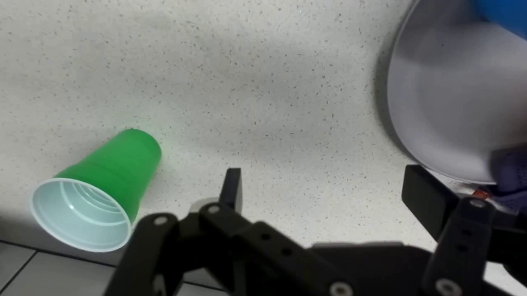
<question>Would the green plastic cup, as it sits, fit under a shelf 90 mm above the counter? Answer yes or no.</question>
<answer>no</answer>
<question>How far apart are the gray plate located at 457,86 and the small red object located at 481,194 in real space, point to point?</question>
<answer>roughly 130 mm</answer>
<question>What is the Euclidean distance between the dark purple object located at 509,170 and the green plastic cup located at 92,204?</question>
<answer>roughly 448 mm</answer>
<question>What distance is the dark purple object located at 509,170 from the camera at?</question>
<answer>roughly 320 mm</answer>
